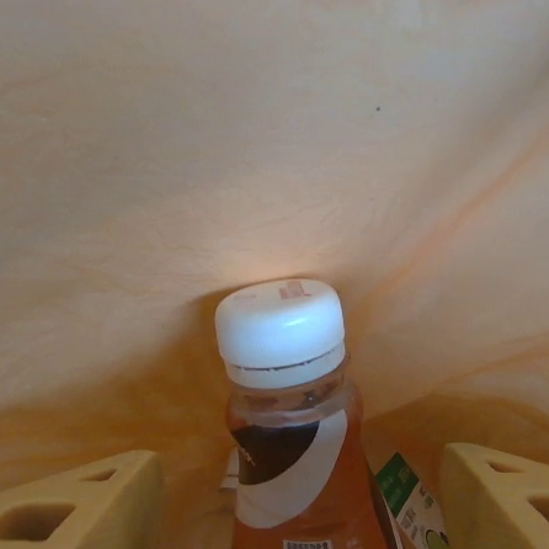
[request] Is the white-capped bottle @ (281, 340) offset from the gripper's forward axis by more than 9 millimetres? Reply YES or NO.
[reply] YES
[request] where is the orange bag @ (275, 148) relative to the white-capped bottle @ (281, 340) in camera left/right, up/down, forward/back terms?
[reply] 1 millimetre to the left, then 35 millimetres up, then 12 millimetres back
